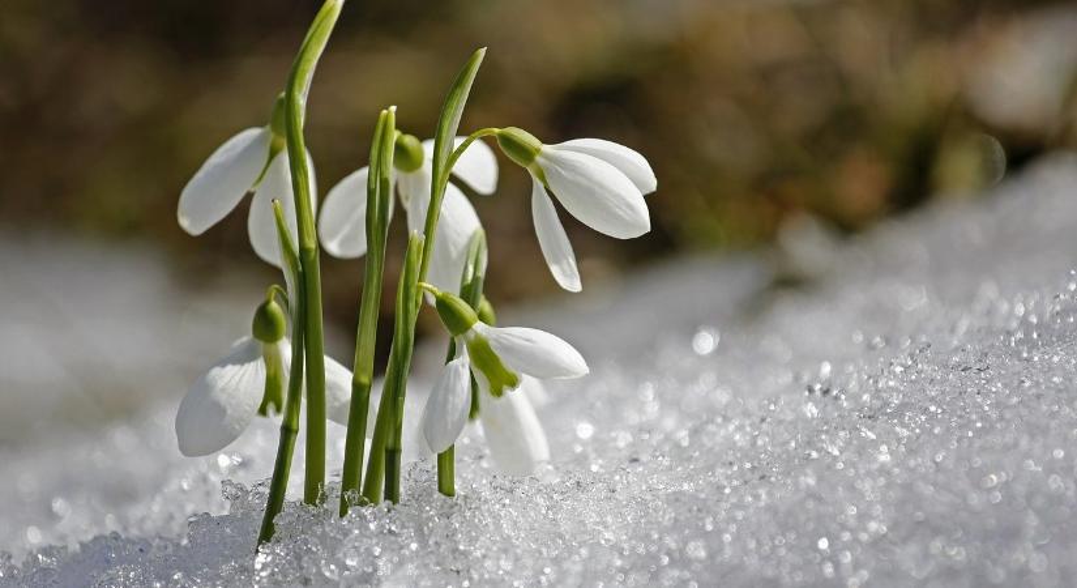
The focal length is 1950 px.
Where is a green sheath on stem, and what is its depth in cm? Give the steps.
Location: (368, 305)
Endpoints: (345, 512), (392, 109)
Size in the image = √((392 - 345)² + (512 - 109)²) = 406 px
Physical size ≈ 7.2 cm
Depth = focal length × physical size / size in the image = 1950 × 7.2 / 406 = 34.6 cm
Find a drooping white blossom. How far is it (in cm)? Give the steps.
Location: (244, 396)
Endpoints: (176, 418), (341, 365)
Size in the image = √((341 - 176)² + (418 - 365)²) = 173 px
Physical size ≈ 3.0 cm
Depth = focal length × physical size / size in the image = 1950 × 3.0 / 173 = 33.8 cm
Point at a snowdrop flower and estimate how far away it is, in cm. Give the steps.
Location: (495, 384)
Endpoints: (465, 302), (509, 473)
Size in the image = √((509 - 465)² + (473 - 302)²) = 177 px
Physical size ≈ 3.0 cm
Depth = focal length × physical size / size in the image = 1950 × 3.0 / 177 = 33.1 cm
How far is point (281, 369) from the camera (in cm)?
35.4
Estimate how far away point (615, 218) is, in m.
0.334
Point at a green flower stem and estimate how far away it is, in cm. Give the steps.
Location: (406, 335)
Endpoints: (375, 499), (481, 49)
Size in the image = √((481 - 375)² + (499 - 49)²) = 462 px
Physical size ≈ 8.2 cm
Depth = focal length × physical size / size in the image = 1950 × 8.2 / 462 = 34.6 cm
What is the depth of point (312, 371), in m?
0.346
